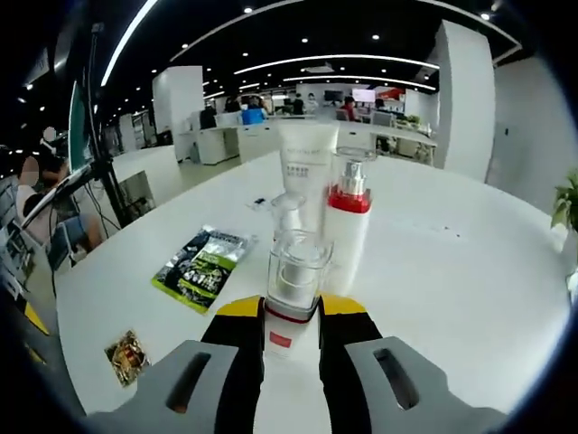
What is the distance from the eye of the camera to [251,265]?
26.3 cm

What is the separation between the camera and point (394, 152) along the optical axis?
154.86 inches

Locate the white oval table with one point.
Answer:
(470, 271)

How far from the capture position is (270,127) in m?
2.490

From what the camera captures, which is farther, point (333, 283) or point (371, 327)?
point (333, 283)

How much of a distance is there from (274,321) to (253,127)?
286.6cm

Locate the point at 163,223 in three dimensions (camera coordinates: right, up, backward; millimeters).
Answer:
(-289, -24, -367)

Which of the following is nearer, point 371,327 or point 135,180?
point 371,327

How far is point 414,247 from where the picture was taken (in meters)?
0.269

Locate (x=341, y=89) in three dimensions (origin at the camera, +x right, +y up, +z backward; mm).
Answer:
(1509, 3641, -4607)

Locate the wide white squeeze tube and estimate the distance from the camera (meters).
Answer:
(308, 167), 0.165 meters

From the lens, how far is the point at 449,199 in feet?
1.336

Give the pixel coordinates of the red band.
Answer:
[290,316]

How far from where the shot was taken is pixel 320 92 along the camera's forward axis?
483.9 cm

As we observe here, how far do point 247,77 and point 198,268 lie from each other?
21.451 feet

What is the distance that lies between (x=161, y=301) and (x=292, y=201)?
0.732 feet

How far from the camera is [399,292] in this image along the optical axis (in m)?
0.201

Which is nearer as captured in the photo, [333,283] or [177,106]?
[333,283]

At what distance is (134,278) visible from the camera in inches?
8.79

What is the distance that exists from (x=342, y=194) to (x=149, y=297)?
0.284 m
